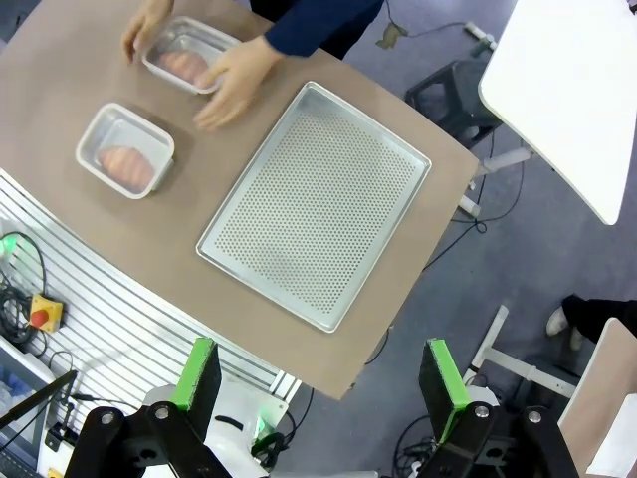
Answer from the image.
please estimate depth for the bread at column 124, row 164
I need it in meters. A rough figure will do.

0.59 m

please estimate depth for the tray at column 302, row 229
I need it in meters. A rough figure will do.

0.68 m

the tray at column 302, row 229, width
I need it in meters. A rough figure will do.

0.31 m

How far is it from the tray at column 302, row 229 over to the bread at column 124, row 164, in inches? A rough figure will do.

14 in

